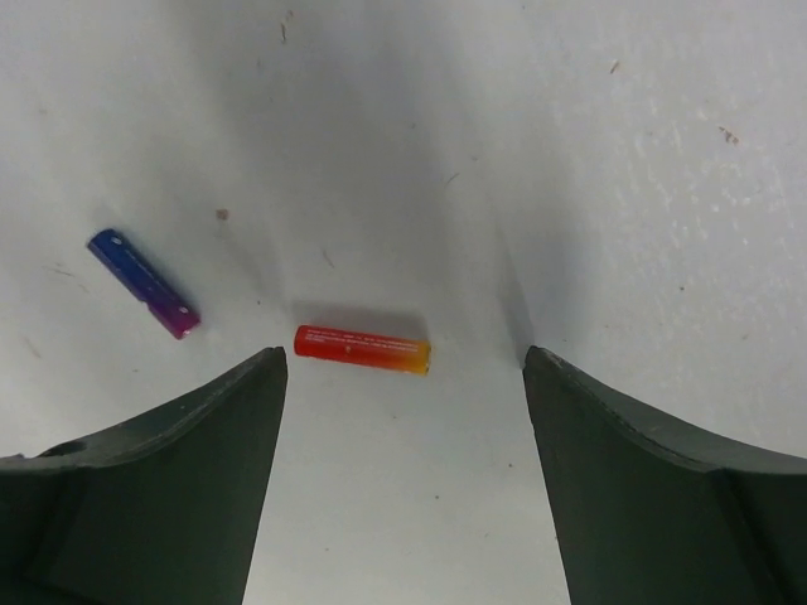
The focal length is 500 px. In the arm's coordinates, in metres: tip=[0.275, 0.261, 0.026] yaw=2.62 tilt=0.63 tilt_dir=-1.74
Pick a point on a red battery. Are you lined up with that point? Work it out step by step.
Red battery: pixel (323, 343)
Going straight down, the gripper lands at: (408, 356)
Offset right in the image ~ -0.027 m
Offset up in the image ~ 0.002 m
Image right, in the arm's axes = (cos(yaw), sin(yaw)) = (cos(2.62), sin(2.62)) = (-0.867, 0.498)
Image up, in the arm's axes = (-sin(yaw), cos(yaw)) = (-0.498, -0.867)
Move = offset right * image right + offset up * image up = -0.027 * (-0.867, 0.498) + 0.002 * (-0.498, -0.867) = (0.022, -0.015) m
Goal = tip + move = (0.275, 0.261) + (0.022, -0.015) = (0.297, 0.246) m
Distance to move = sqrt(0.022**2 + (-0.015)**2) = 0.027 m
Lined up (within 0.02 m)? 0.027 >= 0.02, so no
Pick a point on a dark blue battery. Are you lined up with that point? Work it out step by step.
Dark blue battery: pixel (110, 246)
Going straight down, the gripper lands at: (408, 356)
Offset right in the image ~ -0.099 m
Offset up in the image ~ 0.032 m
Image right, in the arm's axes = (cos(yaw), sin(yaw)) = (cos(2.62), sin(2.62)) = (-0.867, 0.498)
Image up, in the arm's axes = (-sin(yaw), cos(yaw)) = (-0.498, -0.867)
Move = offset right * image right + offset up * image up = -0.099 * (-0.867, 0.498) + 0.032 * (-0.498, -0.867) = (0.070, -0.077) m
Goal = tip + move = (0.275, 0.261) + (0.070, -0.077) = (0.345, 0.184) m
Distance to move = sqrt(0.070**2 + (-0.077)**2) = 0.104 m
Lined up (within 0.02 m)? 0.104 >= 0.02, so no
